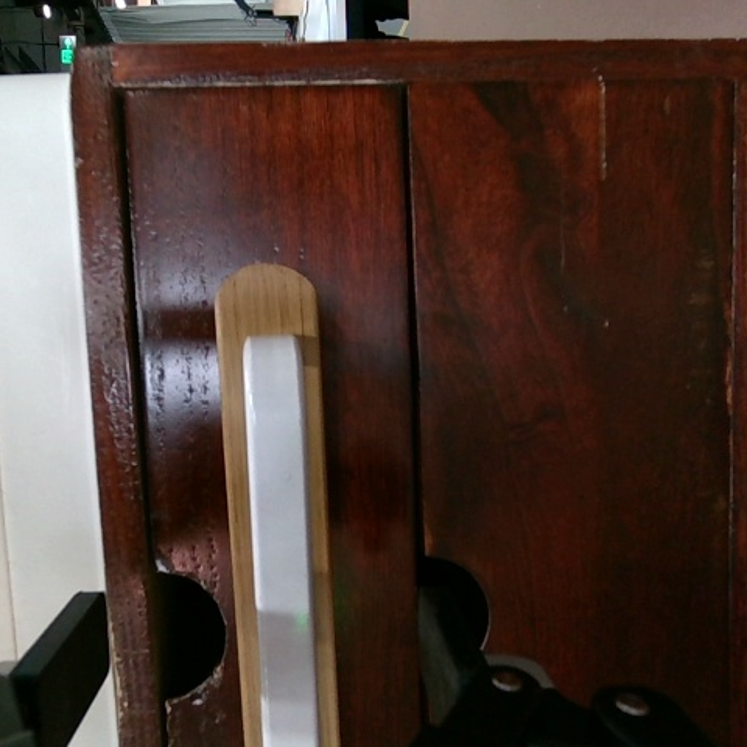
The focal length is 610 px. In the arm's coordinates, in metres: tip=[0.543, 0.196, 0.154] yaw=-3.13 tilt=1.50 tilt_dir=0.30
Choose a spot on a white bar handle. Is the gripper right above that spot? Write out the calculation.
White bar handle: pixel (274, 529)
Spot straight below the gripper: (323, 570)
Gap right in the picture ≈ 0.005 m (measured in the arm's xy plane; from this camera angle, the point appears left of the landing spot)
Gap up in the picture ≈ 0.019 m
Picture right, in the arm's axes = (cos(yaw), sin(yaw)) = (cos(-3.13), sin(-3.13)) = (-1.000, -0.012)
Picture up, in the arm's axes = (-sin(yaw), cos(yaw)) = (0.012, -1.000)
Move = gap right × picture right + gap up × picture up = 0.005 × (-1.000, -0.012) + 0.019 × (0.012, -1.000) = (-0.005, -0.019) m
Goal = tip + move = (0.543, 0.196) + (-0.005, -0.019) = (0.538, 0.177) m
Length of the move = √((-0.005)² + (-0.019)²) = 0.01965 m
Lined up (within 0.02 m)? 0.01965 < 0.02, so yes
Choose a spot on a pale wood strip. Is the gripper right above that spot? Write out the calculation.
Pale wood strip: pixel (265, 313)
Spot straight below the gripper: (323, 570)
Gap right in the picture ≈ -0.039 m
Gap up in the picture ≈ 0.060 m
Picture right, in the arm's axes = (cos(yaw), sin(yaw)) = (cos(-3.13), sin(-3.13)) = (-1.000, -0.012)
Picture up, in the arm's axes = (-sin(yaw), cos(yaw)) = (0.012, -1.000)
Move = gap right × picture right + gap up × picture up = -0.039 × (-1.000, -0.012) + 0.060 × (0.012, -1.000) = (0.040, -0.060) m
Goal = tip + move = (0.543, 0.196) + (0.040, -0.060) = (0.583, 0.136) m
Length of the move = √(0.040² + (-0.060)²) = 0.072 m
Lined up (within 0.02 m)? 0.072 ≥ 0.02, so no
